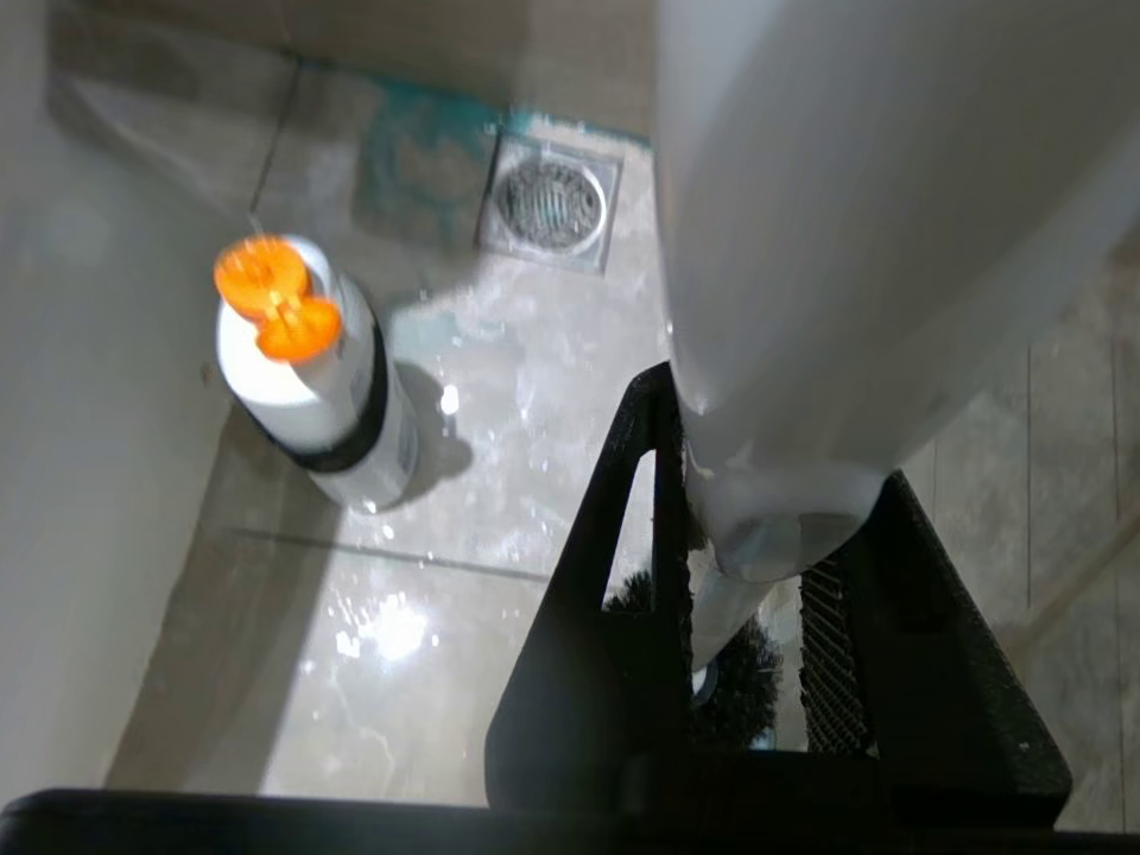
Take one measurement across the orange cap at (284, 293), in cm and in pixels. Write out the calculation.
True span ≈ 2.6 cm
Edge pixels: (248, 319), (309, 276)
Span in pixels = √((309 - 248)² + (319 - 276)²) = 75 px
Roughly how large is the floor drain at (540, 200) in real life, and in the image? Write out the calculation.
True span ≈ 9.7 cm
Edge pixels: (489, 189), (610, 217)
Span in pixels = √((610 - 489)² + (217 - 189)²) = 124 px
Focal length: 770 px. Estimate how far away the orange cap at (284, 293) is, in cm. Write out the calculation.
Depth = focal length × true span / span in pixels = 770 × 2.6 / 75 = 26.7 cm
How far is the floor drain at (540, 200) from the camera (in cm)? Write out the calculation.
Depth = focal length × true span / span in pixels = 770 × 9.7 / 124 = 60.2 cm
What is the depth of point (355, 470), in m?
0.40
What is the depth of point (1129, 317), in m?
0.67
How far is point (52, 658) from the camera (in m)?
0.38
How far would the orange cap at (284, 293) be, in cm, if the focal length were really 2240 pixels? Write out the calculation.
Depth = focal length × true span / span in pixels = 2240 × 2.6 / 75 = 77.7 cm
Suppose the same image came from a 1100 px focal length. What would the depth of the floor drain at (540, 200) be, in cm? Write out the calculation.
Depth = focal length × true span / span in pixels = 1100 × 9.7 / 124 = 86.0 cm
